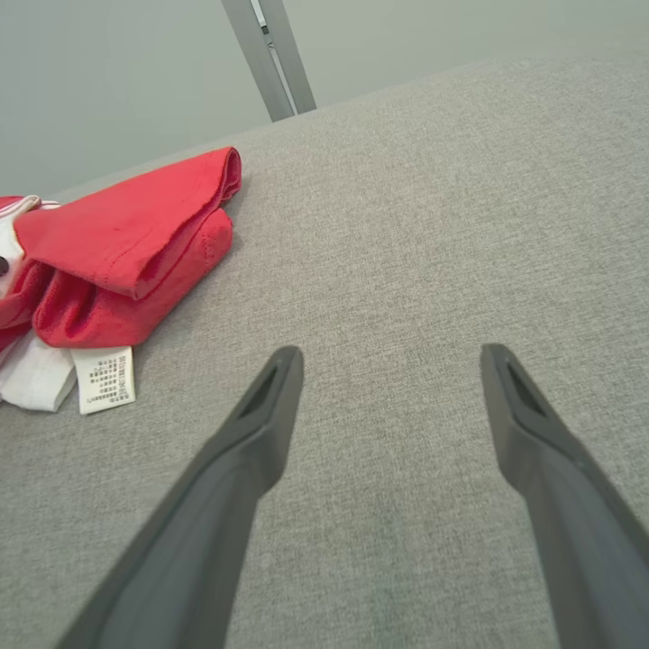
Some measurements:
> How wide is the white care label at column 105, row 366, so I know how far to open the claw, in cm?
2.6 cm.
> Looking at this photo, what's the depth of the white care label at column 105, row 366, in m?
0.204 m.
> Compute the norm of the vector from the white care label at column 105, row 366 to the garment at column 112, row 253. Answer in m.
0.052 m.
